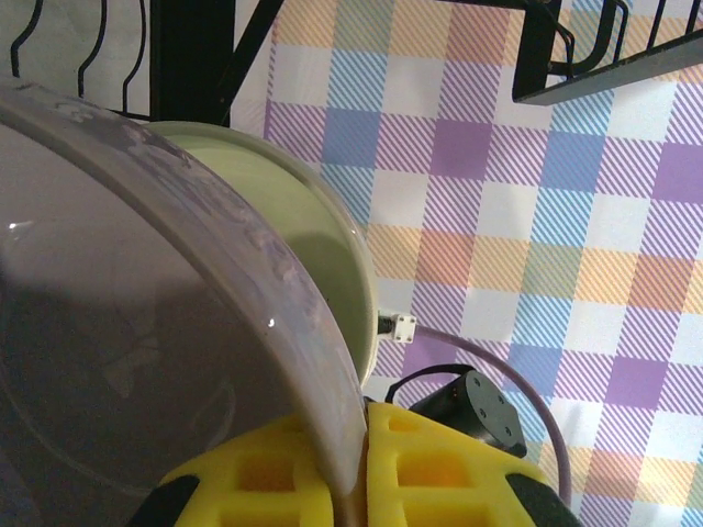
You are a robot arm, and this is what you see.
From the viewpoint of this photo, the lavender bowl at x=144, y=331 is 4.6 inches away.
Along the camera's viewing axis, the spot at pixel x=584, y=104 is 25.9 inches out.
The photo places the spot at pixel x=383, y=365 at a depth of 29.6 inches.
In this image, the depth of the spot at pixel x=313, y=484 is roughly 2.5 inches.
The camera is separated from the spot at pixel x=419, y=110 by 26.7 inches.
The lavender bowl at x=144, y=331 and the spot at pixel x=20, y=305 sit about 1.3 inches from each other.
